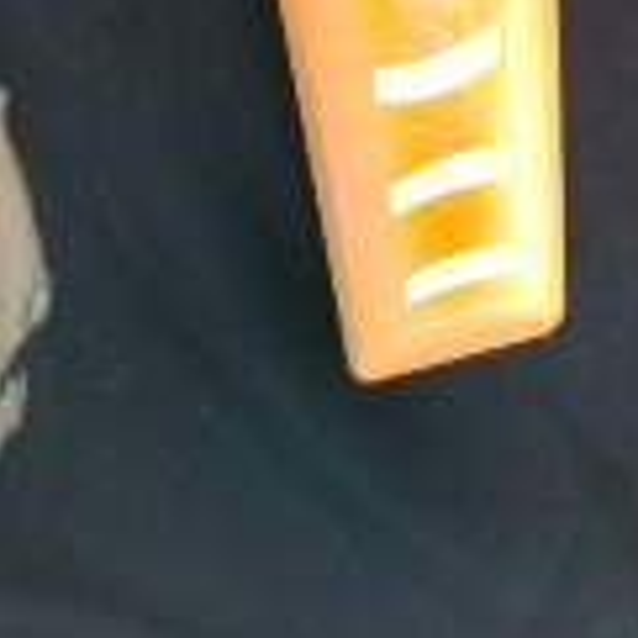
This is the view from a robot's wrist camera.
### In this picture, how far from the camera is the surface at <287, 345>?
~0.157 metres

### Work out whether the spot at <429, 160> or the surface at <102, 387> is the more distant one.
the surface at <102, 387>

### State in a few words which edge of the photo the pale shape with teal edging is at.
the left edge

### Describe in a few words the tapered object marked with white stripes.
smooth orange object

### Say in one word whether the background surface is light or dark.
dark

